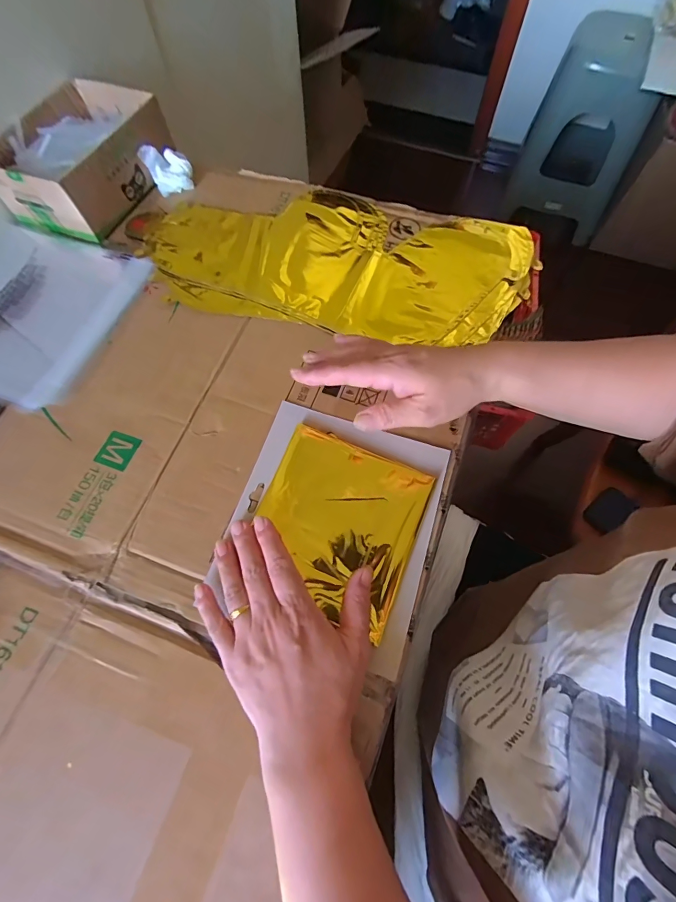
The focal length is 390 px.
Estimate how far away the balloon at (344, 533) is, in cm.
33.1
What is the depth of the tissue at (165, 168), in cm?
48.3
